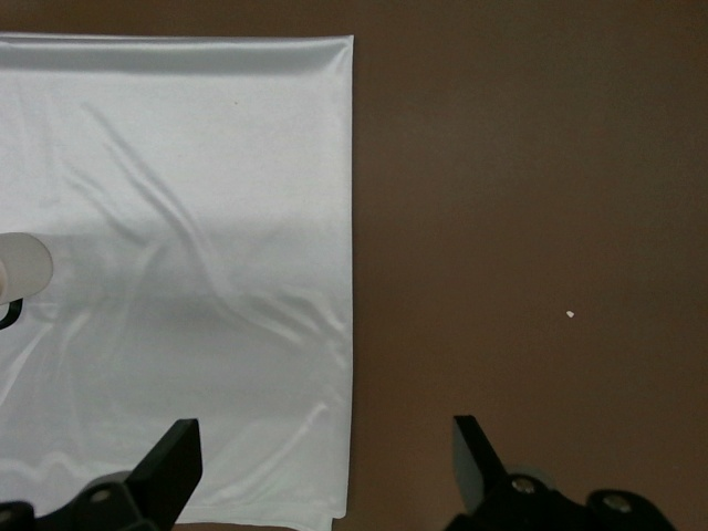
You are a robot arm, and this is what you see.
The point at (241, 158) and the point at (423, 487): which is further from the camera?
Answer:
point at (423, 487)
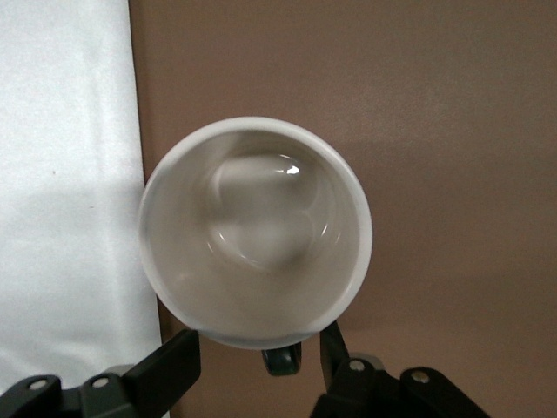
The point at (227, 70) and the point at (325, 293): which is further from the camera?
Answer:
point at (227, 70)
